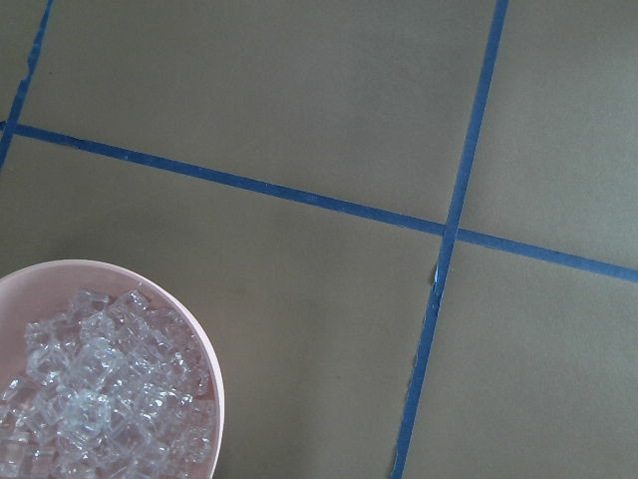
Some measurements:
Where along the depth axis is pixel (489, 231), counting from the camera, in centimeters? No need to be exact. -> Its depth is about 39 centimeters.
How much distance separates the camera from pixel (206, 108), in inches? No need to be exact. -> I'd estimate 16 inches.
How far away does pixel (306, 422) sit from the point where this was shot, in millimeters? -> Maybe 376 millimeters.
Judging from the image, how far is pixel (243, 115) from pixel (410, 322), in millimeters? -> Best guess: 230 millimeters.
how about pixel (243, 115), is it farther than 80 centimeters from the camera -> no
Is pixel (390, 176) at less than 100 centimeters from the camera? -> yes
